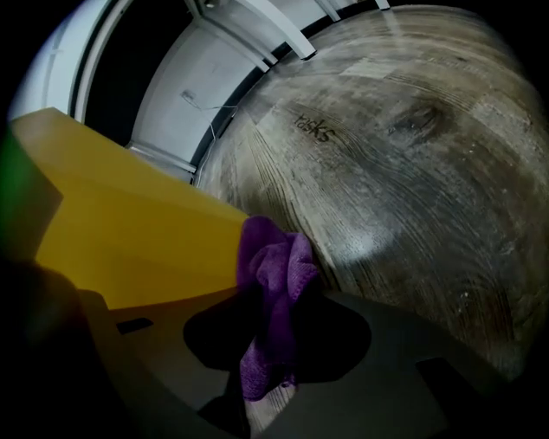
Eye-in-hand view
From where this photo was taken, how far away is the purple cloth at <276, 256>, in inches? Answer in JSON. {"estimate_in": 4.1}
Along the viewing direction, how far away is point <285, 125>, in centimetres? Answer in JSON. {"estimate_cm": 21.5}
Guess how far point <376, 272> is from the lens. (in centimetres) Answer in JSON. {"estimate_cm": 7.4}
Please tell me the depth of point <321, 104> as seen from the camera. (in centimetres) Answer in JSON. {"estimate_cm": 16.1}
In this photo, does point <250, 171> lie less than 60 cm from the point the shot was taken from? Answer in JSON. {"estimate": true}
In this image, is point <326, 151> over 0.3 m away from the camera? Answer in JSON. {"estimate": false}
